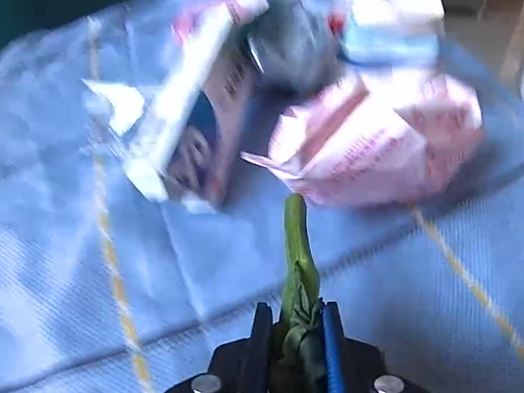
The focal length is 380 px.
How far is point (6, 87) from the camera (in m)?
0.275
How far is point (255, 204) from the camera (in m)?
0.195
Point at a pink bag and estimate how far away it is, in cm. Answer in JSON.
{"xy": [382, 136], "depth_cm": 14.7}
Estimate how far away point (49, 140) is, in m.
0.228
